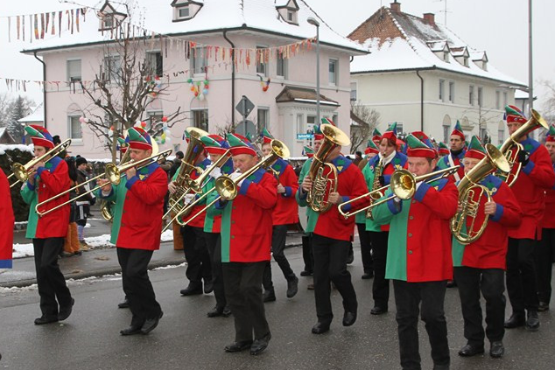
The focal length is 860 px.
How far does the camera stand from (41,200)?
28.4 feet

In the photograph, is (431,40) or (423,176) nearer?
(423,176)

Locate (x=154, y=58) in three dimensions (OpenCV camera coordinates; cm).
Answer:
(-604, -624, 4201)

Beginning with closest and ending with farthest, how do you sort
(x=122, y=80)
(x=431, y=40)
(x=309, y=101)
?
(x=122, y=80) → (x=309, y=101) → (x=431, y=40)

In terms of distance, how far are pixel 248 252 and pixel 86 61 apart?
38.4 m

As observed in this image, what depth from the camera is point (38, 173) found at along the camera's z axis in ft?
28.1

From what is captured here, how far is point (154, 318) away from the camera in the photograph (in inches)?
327

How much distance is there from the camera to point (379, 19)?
201 feet

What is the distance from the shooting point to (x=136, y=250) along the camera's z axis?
8.25m

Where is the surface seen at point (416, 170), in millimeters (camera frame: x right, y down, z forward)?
(1021, -109, 6480)

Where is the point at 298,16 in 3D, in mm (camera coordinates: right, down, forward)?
(1079, -8703, 44748)

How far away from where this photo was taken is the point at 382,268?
32.7ft

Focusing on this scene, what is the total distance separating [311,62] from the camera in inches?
1787

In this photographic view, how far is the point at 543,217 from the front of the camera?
9843 millimetres

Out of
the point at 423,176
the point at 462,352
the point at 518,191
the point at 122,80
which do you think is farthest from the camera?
the point at 122,80

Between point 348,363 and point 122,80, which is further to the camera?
point 122,80

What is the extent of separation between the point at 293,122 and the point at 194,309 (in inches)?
1323

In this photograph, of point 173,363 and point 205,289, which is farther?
point 205,289

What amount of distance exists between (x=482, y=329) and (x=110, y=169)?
144 inches

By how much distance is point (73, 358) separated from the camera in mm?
7109

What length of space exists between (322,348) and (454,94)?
55713mm

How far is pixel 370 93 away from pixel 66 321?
5157 cm

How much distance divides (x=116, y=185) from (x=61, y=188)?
0.71 metres
